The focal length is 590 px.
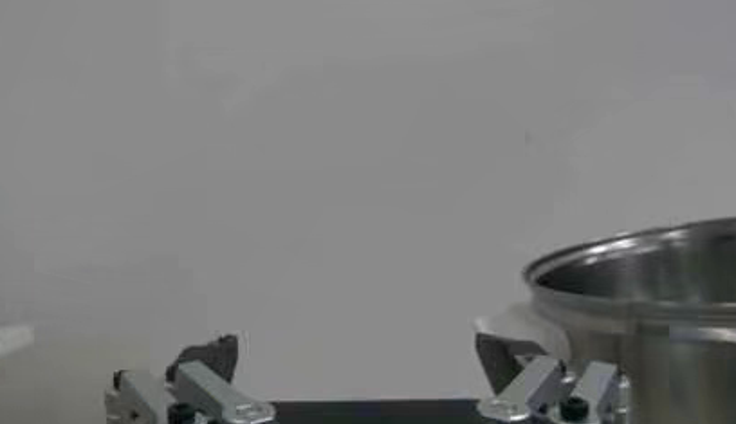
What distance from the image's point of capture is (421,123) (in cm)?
68.7

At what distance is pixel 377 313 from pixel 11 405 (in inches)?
19.06

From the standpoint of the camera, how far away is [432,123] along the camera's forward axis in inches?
27.03

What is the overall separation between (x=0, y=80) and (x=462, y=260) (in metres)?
0.608

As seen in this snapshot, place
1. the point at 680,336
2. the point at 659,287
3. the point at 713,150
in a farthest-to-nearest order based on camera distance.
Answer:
the point at 713,150, the point at 659,287, the point at 680,336

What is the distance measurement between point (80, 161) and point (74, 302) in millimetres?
175

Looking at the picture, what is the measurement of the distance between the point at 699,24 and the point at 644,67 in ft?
0.239

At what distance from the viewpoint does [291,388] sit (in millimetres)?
710

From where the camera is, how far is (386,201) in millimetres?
693

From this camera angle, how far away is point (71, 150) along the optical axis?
70.6 centimetres

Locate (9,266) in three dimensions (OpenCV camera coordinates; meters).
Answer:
(-0.453, 0.068, 0.716)

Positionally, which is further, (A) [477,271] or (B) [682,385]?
(A) [477,271]

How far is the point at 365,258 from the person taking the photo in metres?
0.698

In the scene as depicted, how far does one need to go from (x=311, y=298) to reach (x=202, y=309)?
0.134m

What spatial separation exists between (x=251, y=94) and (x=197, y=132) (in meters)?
0.080

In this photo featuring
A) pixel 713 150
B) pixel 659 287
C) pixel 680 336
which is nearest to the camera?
pixel 680 336

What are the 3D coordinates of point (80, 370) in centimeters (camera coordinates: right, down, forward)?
(-36.1, 19.9, 72.0)

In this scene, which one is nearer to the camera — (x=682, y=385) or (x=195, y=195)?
(x=682, y=385)

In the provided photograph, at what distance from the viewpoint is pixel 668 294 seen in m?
0.507

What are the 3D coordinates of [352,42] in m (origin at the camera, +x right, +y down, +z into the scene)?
(-0.019, -0.196, 0.685)

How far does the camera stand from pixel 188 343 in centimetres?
71.2

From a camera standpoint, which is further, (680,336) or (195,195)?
(195,195)

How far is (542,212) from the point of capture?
0.688 m
